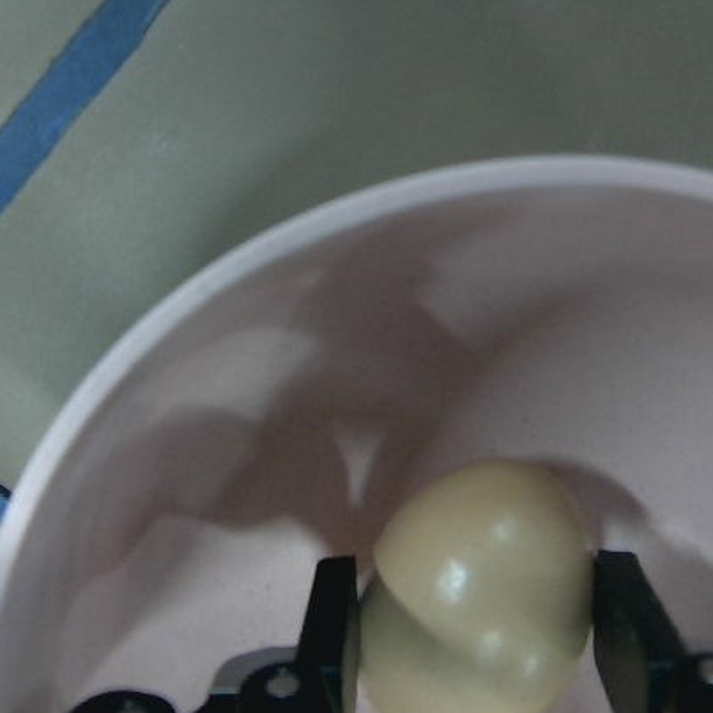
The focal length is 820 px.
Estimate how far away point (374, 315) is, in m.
0.15
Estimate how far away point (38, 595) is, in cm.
10.8
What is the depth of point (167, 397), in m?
0.12
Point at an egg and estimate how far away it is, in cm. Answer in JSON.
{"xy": [478, 593], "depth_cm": 14.0}
